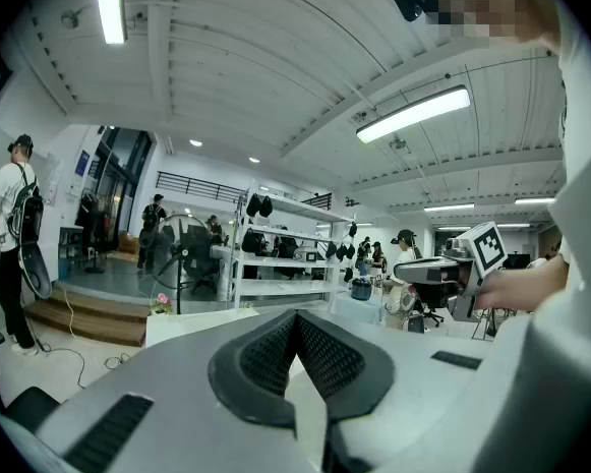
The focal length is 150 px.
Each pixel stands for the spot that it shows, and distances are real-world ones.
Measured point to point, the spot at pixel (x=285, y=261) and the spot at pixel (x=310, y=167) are 208 cm apart.
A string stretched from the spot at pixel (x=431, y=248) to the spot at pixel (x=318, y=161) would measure 495 cm.
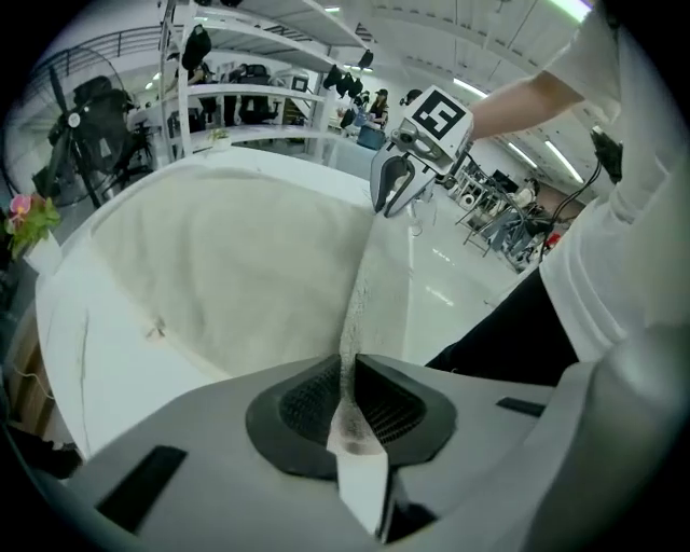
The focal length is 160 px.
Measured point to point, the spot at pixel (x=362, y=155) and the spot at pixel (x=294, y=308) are 171 cm apart.
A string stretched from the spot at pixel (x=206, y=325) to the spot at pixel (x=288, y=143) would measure 295 cm.
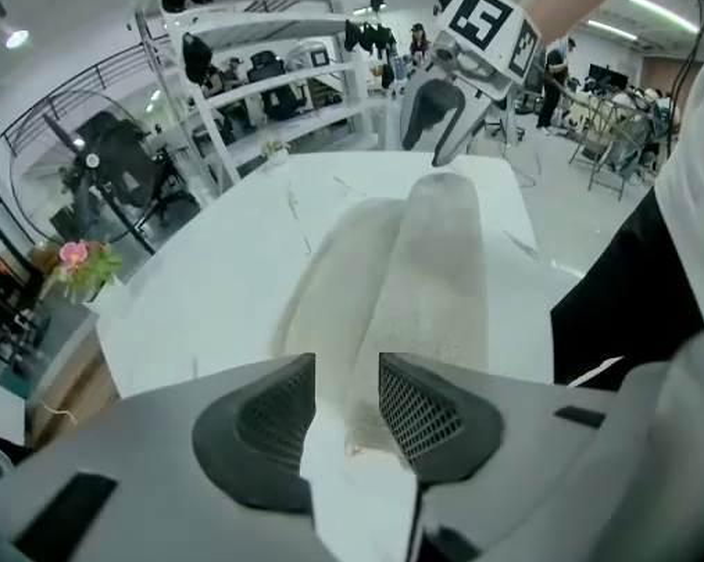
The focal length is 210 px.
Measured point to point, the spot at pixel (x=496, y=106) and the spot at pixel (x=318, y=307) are 30 cm apart.
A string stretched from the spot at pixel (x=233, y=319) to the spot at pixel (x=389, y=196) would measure 31 cm.
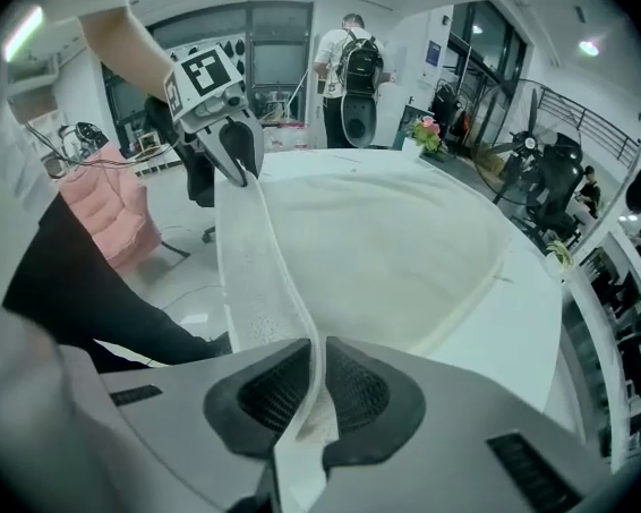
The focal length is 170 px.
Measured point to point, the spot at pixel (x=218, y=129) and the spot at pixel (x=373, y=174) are 32 cm apart.
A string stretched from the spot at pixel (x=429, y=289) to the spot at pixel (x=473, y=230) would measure 23 cm.
